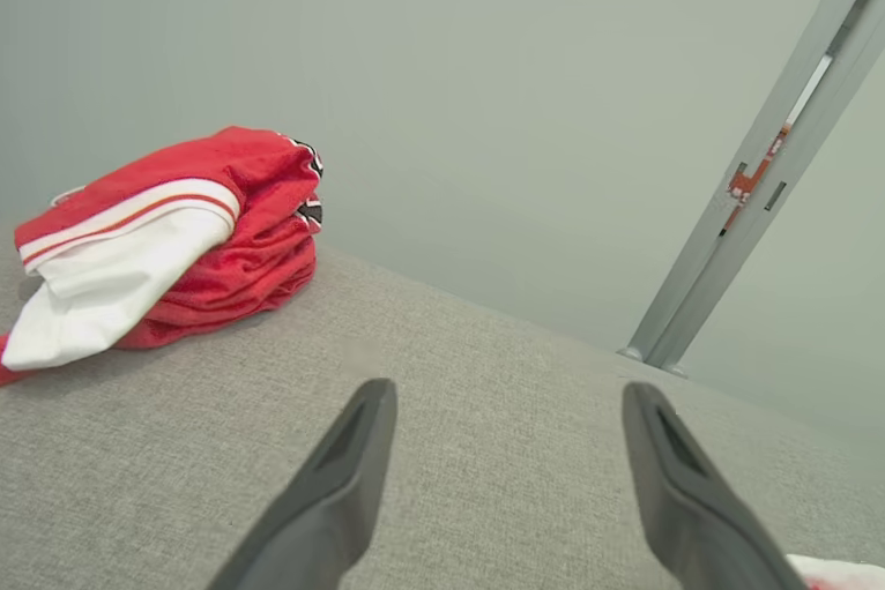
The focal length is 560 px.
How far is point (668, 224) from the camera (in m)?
0.673
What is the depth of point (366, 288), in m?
0.389
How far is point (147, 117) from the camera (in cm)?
67.9
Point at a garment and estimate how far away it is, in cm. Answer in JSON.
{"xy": [170, 249], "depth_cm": 25.4}
